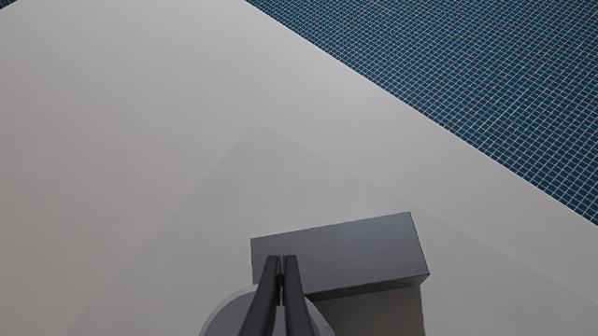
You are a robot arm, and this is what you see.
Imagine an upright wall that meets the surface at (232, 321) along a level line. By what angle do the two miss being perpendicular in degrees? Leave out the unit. 0
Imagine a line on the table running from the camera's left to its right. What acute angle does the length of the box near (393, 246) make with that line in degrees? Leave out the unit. 7
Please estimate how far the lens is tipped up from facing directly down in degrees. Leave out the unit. 31
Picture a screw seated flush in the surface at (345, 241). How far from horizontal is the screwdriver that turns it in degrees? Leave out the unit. 90
